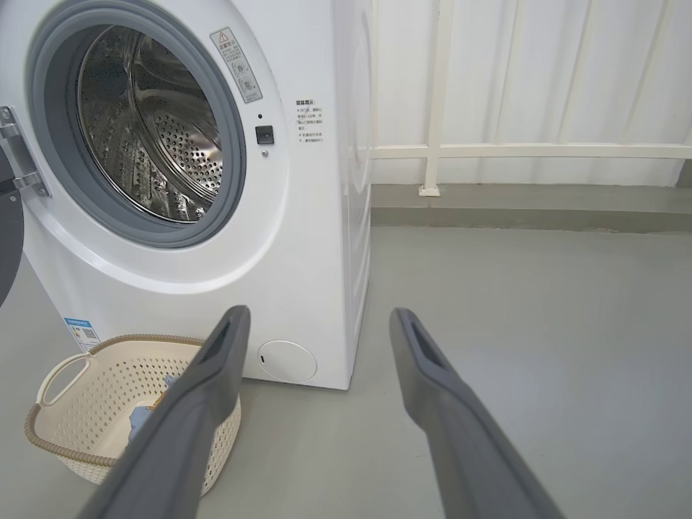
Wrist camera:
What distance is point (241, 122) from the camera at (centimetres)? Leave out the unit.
43
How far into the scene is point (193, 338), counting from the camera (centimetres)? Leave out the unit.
58
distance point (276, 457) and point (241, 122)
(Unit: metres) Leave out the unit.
0.49
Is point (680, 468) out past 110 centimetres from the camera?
no
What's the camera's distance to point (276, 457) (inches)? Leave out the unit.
21
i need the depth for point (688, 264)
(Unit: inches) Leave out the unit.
38
